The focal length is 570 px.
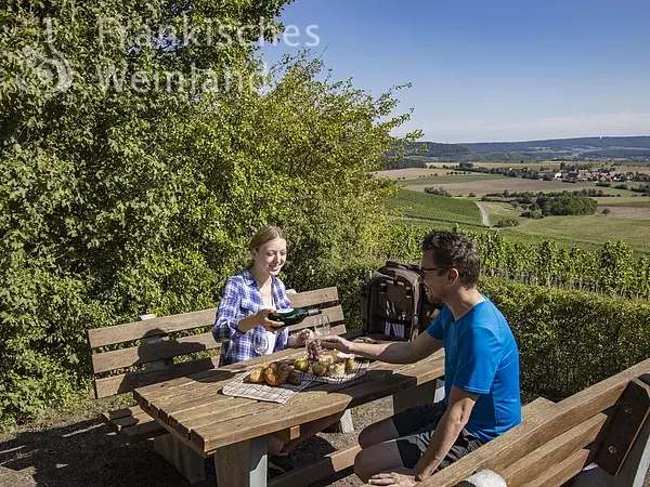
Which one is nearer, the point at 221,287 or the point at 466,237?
the point at 466,237

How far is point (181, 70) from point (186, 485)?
13.7ft

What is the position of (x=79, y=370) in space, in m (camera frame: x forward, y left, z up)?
(5.31, 2.27, -1.18)

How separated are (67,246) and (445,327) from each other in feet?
12.4

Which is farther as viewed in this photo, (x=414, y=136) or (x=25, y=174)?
(x=414, y=136)

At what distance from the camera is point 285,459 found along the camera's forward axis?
3797 millimetres

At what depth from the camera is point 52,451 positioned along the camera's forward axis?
14.4 ft

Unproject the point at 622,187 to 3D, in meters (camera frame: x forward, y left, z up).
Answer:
(48.78, -25.23, 4.73)

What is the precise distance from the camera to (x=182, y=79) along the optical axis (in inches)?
235

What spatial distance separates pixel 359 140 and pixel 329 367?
6.57 metres

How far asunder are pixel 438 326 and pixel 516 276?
28.0ft

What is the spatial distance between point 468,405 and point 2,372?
13.4ft

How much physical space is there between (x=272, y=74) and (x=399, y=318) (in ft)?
20.5

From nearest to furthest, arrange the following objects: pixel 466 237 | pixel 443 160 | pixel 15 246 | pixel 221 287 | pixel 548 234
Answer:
1. pixel 466 237
2. pixel 15 246
3. pixel 221 287
4. pixel 548 234
5. pixel 443 160

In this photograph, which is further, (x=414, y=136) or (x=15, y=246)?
(x=414, y=136)

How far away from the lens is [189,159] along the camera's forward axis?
19.2ft

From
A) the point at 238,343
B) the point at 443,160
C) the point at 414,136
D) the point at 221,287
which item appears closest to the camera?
the point at 238,343

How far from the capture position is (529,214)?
1690 inches

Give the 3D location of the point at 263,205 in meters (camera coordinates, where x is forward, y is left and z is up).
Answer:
(6.60, 0.70, 0.44)

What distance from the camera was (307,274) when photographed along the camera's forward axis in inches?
281

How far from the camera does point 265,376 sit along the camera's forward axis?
118 inches

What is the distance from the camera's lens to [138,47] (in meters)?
5.81

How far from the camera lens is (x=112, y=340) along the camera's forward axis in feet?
12.1
